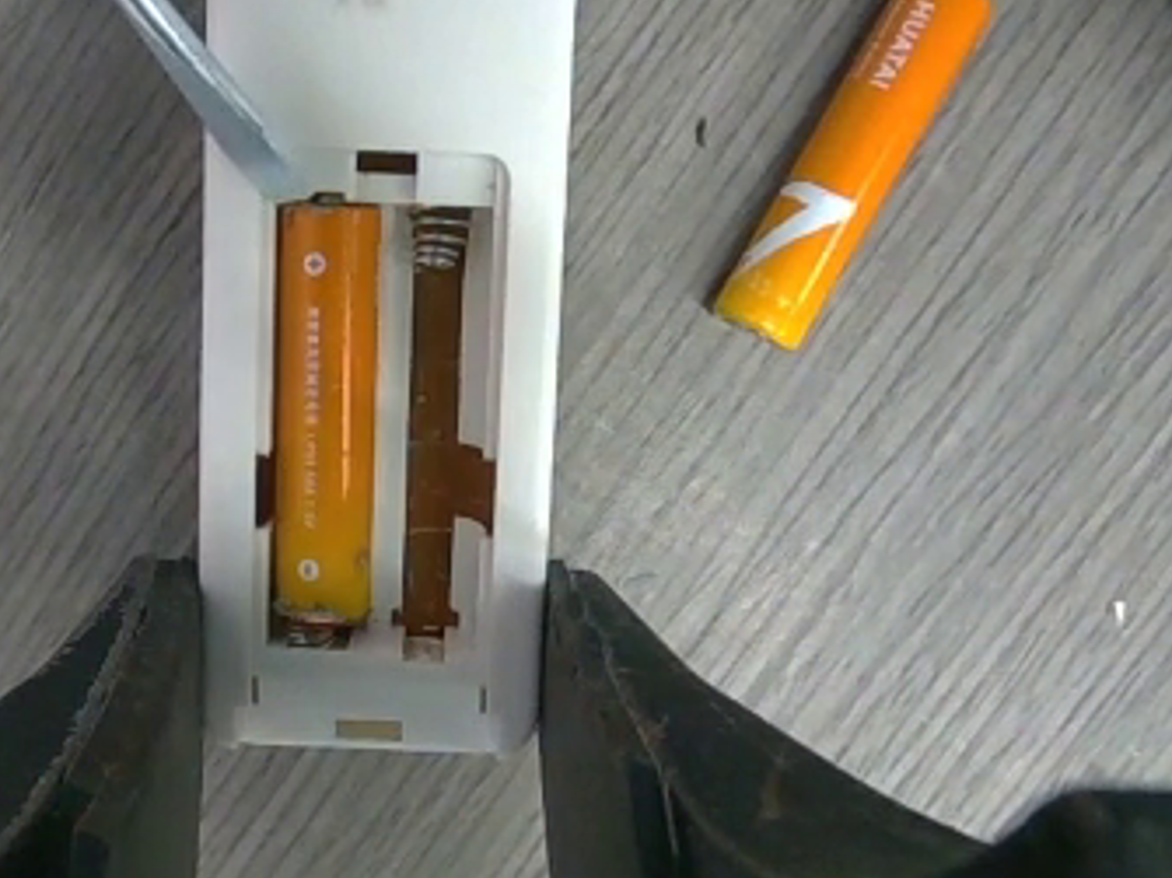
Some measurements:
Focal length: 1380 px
To guard the loose battery @ (x=851, y=155) against a sideways collision with the seated battery @ (x=316, y=411), on which side of the loose battery @ (x=851, y=155) should a bumper go, left or right?
left

Which half of the photo could you skip when looking for the loose battery @ (x=851, y=155), right or left?
left

If a marble started at the seated battery @ (x=316, y=411) and rolled straight toward the left edge of the photo, would it cross the photo's centre line?
no

